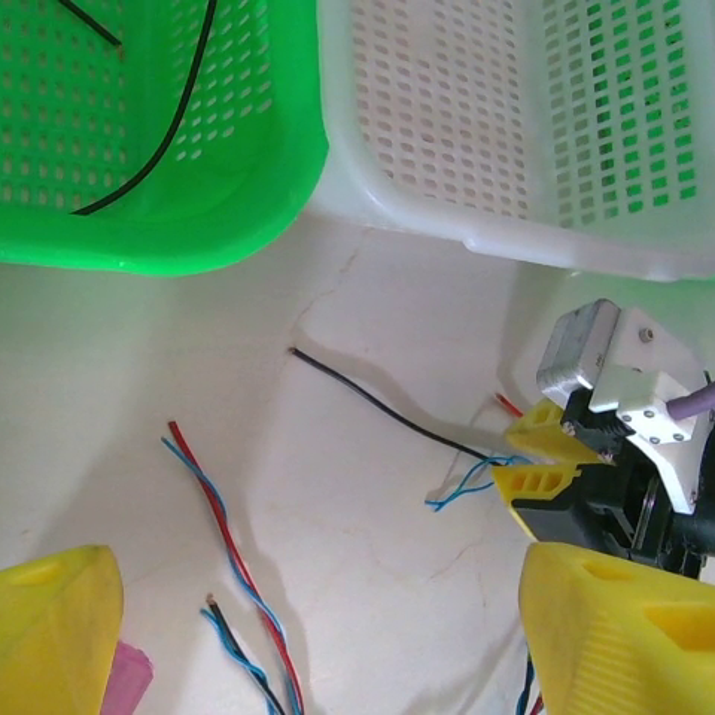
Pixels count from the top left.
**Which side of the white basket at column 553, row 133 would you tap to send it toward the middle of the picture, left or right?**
Right

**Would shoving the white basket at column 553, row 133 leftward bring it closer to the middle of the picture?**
Yes

